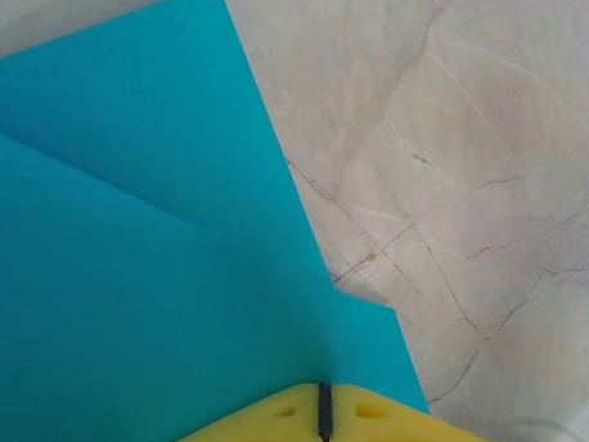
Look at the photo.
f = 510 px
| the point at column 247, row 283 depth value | 8.1 cm |
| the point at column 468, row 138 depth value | 11.5 cm |
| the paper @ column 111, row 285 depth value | 6.8 cm |
